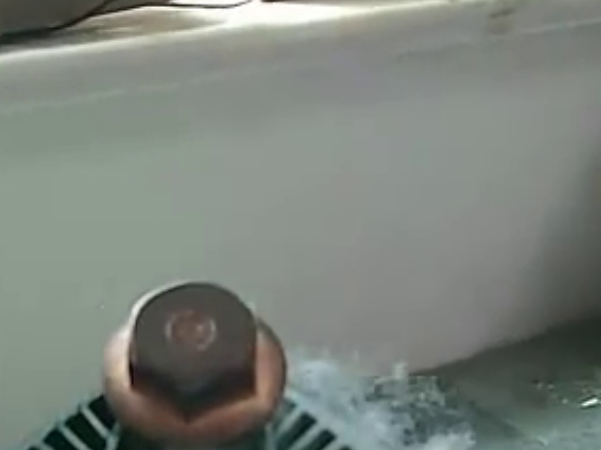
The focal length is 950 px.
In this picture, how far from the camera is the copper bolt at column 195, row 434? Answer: 0.114 metres
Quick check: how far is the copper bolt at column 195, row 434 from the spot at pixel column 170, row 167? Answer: 0.450 metres
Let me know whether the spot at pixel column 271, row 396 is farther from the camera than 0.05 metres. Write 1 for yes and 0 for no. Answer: 1
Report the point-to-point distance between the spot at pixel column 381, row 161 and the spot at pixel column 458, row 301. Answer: 0.135 metres
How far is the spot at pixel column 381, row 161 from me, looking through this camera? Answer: 0.626 metres
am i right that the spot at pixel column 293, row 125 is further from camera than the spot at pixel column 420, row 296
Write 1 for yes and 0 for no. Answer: 0
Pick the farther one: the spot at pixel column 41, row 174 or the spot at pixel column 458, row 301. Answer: the spot at pixel column 458, row 301
